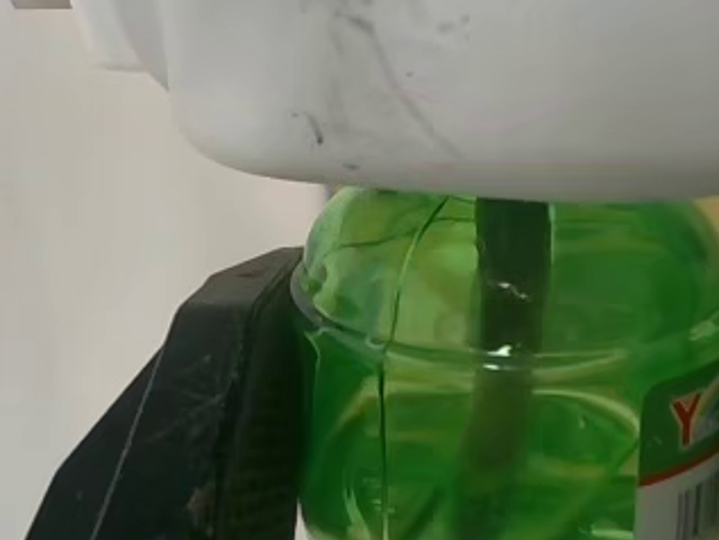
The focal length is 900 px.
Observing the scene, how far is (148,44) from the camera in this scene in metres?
0.070

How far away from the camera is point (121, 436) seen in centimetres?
6.8

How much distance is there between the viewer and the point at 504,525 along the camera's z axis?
7.6cm

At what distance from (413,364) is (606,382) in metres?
0.015

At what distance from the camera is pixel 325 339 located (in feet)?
0.259

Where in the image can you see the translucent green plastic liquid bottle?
[506, 420]

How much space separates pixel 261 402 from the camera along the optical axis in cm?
7.4

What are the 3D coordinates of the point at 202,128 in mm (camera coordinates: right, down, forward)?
(-11, -10, 65)

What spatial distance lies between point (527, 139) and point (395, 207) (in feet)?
0.075

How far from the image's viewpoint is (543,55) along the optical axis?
5.4 cm

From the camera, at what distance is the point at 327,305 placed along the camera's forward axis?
0.080m

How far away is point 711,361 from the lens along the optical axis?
7.3 centimetres

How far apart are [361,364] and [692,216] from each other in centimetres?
3.2

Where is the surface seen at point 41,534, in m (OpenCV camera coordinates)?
(-0.021, 0.017, 0.063)

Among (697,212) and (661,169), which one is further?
(697,212)

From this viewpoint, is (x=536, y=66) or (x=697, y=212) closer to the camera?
(x=536, y=66)
